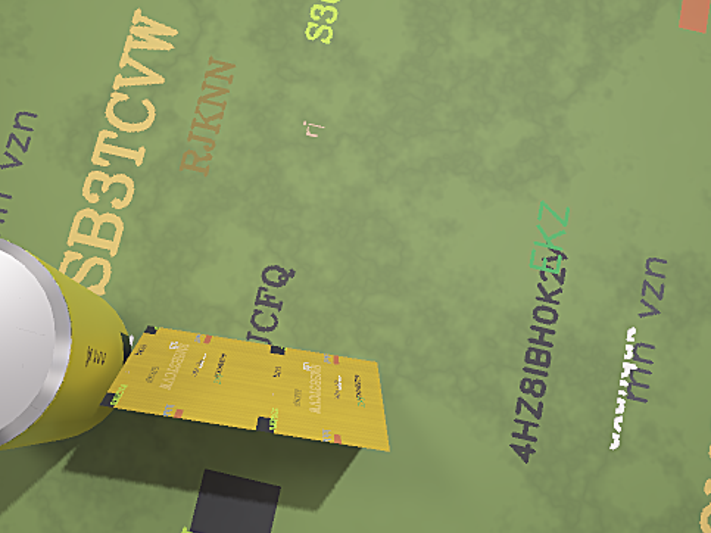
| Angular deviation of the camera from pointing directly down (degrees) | 13 |
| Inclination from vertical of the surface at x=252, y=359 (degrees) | 30 |
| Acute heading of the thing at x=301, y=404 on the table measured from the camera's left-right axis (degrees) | 8 |
